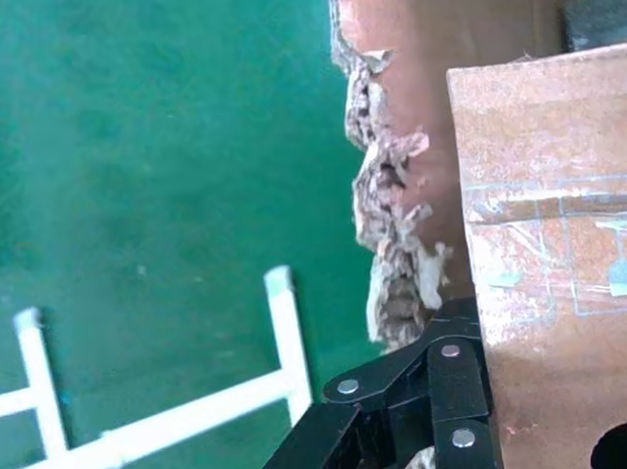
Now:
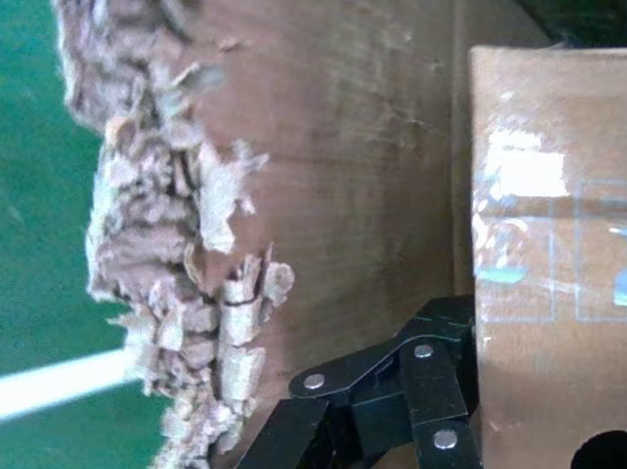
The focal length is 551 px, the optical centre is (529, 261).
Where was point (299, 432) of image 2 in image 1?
on the gripper
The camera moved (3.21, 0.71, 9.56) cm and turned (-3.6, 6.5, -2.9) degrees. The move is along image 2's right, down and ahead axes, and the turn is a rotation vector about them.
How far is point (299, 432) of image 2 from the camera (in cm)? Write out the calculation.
Match in image 1: it moves with the camera, so can't triangulate
Estimated depth: about 9.9 cm
